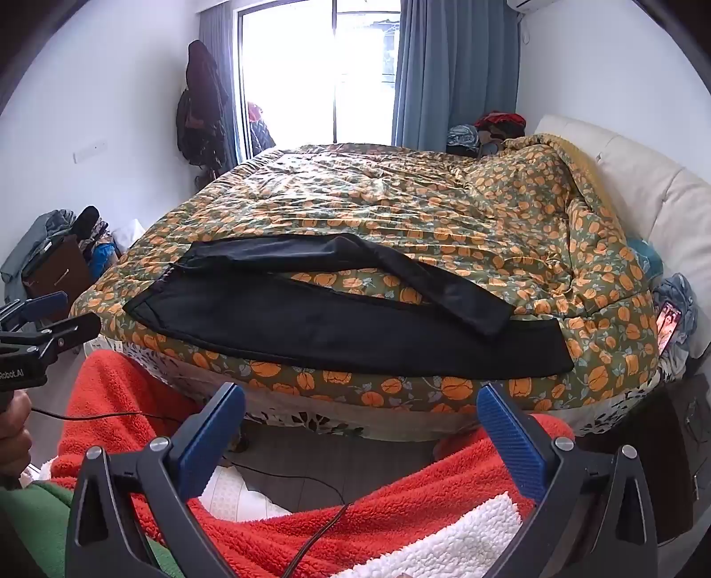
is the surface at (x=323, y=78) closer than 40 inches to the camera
no

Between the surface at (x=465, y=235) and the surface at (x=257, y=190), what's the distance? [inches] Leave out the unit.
33.1

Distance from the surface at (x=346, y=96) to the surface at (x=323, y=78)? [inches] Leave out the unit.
14.2

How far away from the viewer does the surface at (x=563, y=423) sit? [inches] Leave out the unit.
10.7

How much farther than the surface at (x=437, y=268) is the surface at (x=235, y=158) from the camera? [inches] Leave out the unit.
74.4

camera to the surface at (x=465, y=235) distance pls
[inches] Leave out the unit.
29.1

